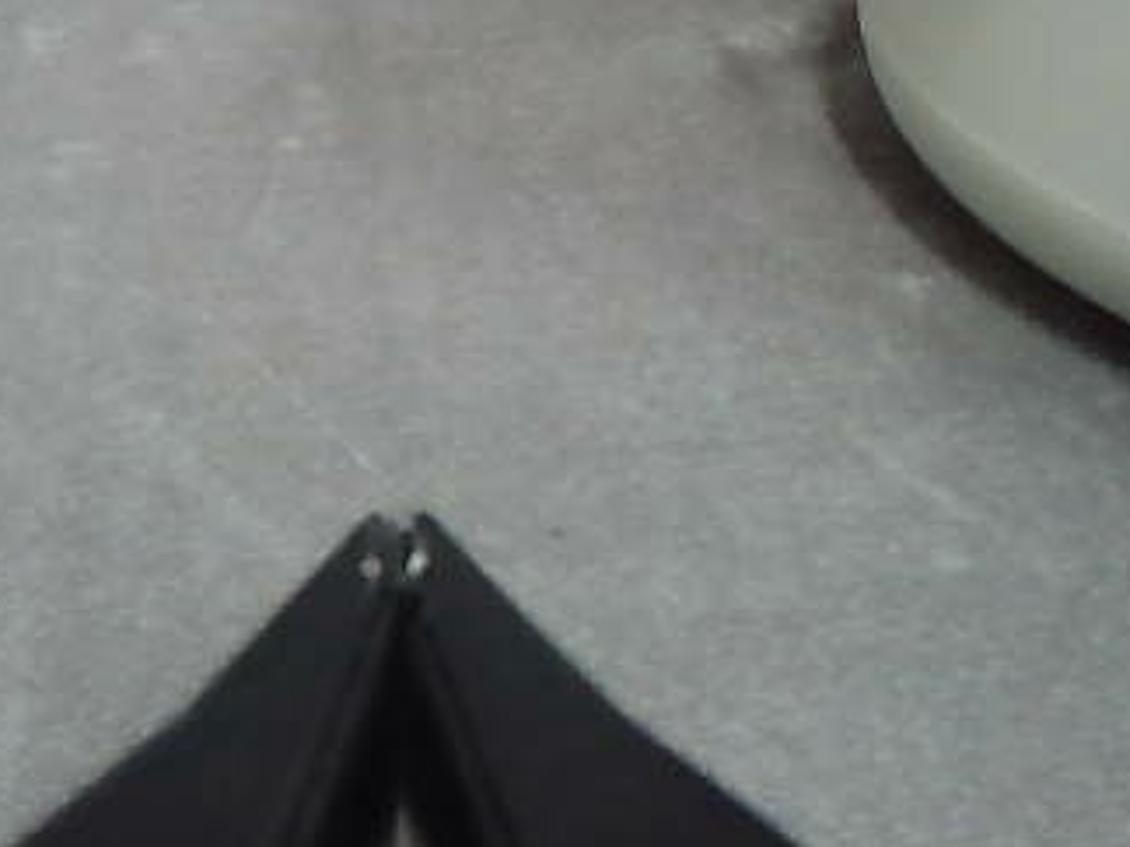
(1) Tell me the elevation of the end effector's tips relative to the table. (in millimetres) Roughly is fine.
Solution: 103 millimetres.
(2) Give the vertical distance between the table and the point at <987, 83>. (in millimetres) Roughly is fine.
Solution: 47 millimetres.
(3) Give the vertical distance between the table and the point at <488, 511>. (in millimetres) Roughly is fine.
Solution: 0 millimetres.
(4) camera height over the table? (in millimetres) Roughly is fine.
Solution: 202 millimetres.
